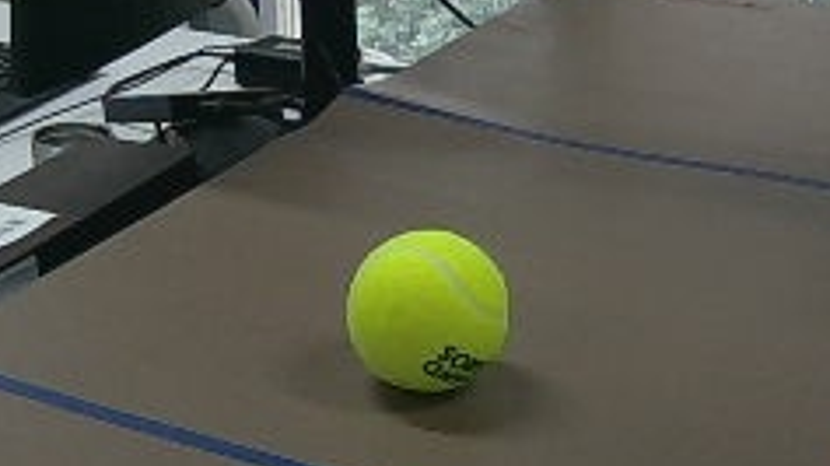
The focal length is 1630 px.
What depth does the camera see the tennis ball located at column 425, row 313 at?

26 inches

